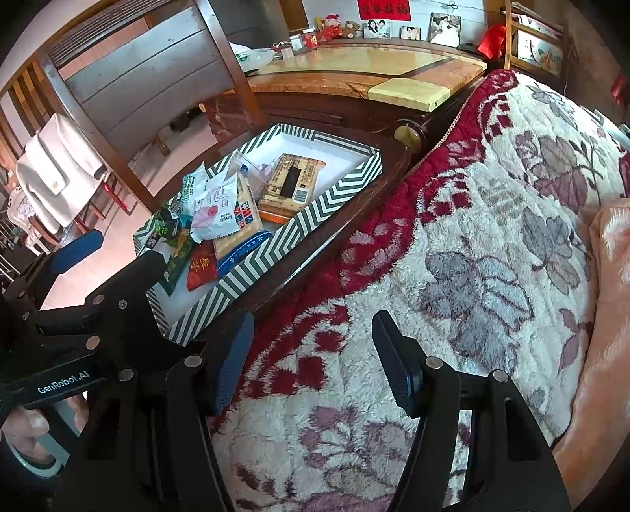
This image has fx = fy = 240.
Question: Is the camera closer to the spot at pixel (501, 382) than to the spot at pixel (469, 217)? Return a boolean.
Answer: True

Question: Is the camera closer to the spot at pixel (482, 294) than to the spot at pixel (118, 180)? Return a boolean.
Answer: True

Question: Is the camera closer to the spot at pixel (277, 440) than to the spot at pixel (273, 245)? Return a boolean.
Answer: True

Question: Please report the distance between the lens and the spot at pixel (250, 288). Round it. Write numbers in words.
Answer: Ten inches

